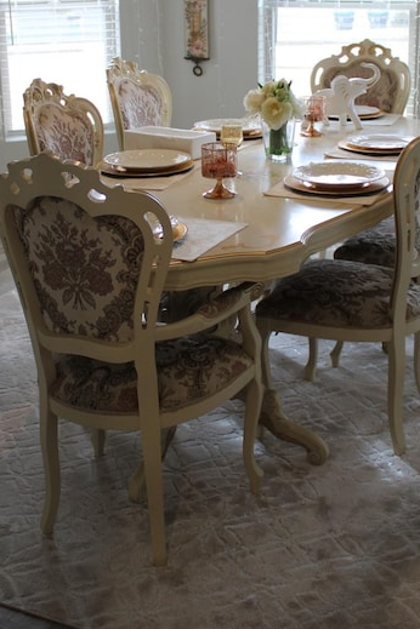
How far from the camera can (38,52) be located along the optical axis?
5.97 metres

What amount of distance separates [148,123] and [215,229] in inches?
84.7

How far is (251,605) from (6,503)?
0.89 metres

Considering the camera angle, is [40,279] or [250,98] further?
[250,98]

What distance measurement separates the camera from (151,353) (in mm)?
2637

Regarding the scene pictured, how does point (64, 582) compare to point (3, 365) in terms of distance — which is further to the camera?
point (3, 365)

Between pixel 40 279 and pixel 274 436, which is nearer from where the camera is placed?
pixel 40 279

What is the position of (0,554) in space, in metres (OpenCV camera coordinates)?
(-0.58, 0.66, 2.87)

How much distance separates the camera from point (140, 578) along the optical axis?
2.75 m

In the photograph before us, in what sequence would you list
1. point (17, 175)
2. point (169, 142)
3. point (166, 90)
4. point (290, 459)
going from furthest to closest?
point (166, 90)
point (169, 142)
point (290, 459)
point (17, 175)

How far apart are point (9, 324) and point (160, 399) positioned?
1962mm

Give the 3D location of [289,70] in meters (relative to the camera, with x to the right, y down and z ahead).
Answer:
(0.47, -1.45, 5.98)

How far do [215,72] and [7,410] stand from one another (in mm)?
3090

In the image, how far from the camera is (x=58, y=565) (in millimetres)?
2816

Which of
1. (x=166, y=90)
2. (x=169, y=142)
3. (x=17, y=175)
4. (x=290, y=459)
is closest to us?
(x=17, y=175)

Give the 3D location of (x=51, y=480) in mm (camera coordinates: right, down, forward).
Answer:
(-450, 471, 2943)

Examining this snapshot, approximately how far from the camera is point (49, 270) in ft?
8.75

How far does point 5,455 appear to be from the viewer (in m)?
3.41

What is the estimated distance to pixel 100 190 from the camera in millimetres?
2453

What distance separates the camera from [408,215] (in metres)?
3.10

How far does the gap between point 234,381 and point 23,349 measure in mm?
1616

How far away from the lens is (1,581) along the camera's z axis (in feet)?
9.04

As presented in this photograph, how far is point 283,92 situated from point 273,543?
155 centimetres
